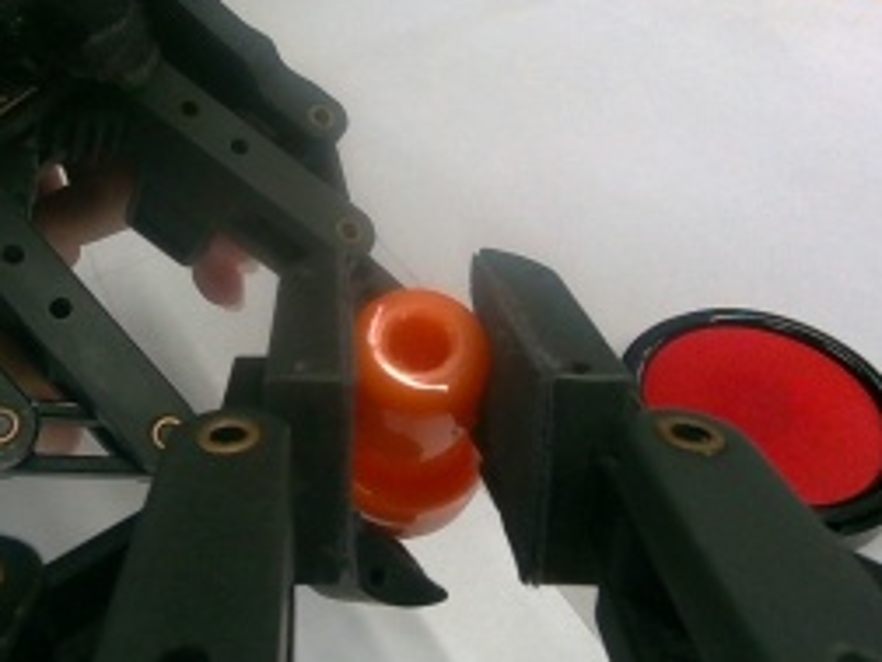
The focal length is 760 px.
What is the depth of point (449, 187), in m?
0.288
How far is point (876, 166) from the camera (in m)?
0.275
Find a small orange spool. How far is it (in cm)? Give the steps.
Pixel: (421, 334)
Opposite edges: (418, 534), (424, 293)
Apparent size = √((424 - 418)² + (534 - 293)²) = 241 px
Actual size ≈ 3.1 cm
Depth = focal length × actual size / apparent size = 760 × 3.1 / 241 = 9.8 cm
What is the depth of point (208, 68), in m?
0.132
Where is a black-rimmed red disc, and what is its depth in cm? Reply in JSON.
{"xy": [747, 369], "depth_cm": 19.8}
